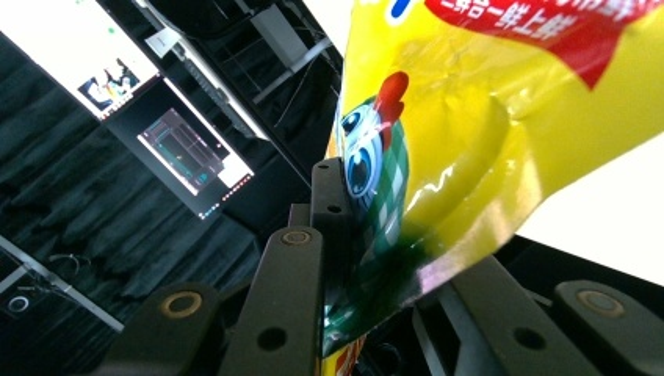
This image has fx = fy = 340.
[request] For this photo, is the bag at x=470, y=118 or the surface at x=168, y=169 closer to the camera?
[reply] bag at x=470, y=118
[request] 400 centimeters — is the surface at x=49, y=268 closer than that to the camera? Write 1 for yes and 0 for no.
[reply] 1
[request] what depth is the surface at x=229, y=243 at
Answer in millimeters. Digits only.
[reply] 2086
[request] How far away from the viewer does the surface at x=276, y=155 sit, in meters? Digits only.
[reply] 1.792
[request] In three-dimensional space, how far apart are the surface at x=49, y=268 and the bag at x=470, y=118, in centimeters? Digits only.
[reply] 244.2
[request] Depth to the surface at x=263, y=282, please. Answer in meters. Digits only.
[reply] 0.065
